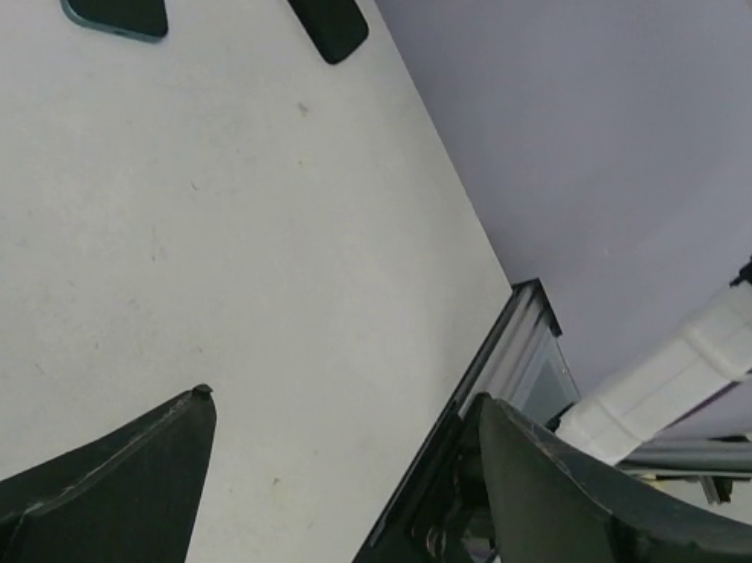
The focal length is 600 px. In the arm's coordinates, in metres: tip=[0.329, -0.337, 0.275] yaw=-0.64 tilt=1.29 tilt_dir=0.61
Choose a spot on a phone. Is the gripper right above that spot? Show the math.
Phone: at (118, 0)
Where the gripper would land: (3, 450)
Error right in the image ≈ 0.017 m
Error up in the image ≈ 0.293 m
Image right, in the arm's axes = (cos(yaw), sin(yaw)) = (cos(-0.64), sin(-0.64)) = (0.802, -0.597)
Image up, in the arm's axes = (-sin(yaw), cos(yaw)) = (0.597, 0.802)
Move = error right × image right + error up × image up = 0.017 × (0.802, -0.597) + 0.293 × (0.597, 0.802) = (0.189, 0.225) m
Target = tip + move = (0.329, -0.337) + (0.189, 0.225) = (0.518, -0.112) m
Length of the move = √(0.189² + 0.225²) = 0.294 m
Lined up (within 0.02 m)? 0.294 ≥ 0.02, so no
